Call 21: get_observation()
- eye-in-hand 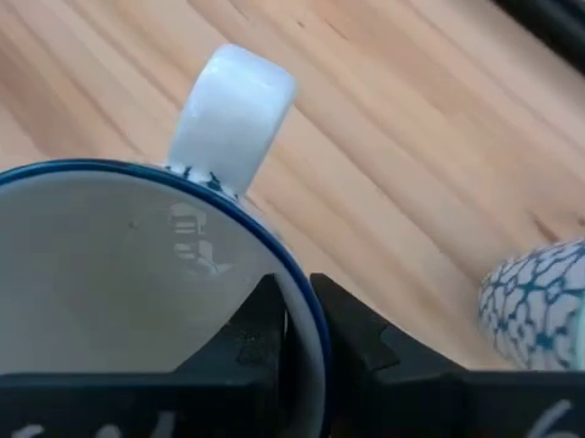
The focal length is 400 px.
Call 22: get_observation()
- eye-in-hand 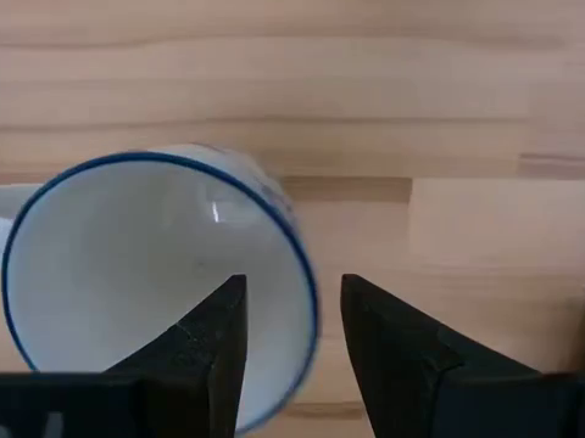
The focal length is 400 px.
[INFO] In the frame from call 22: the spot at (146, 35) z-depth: 187 mm.
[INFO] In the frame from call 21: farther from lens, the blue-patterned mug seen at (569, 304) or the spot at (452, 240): The spot at (452, 240).
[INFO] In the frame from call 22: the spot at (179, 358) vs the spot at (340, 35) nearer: The spot at (179, 358).
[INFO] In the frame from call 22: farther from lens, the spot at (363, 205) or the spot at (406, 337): The spot at (363, 205).
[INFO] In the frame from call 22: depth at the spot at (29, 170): 202 mm.
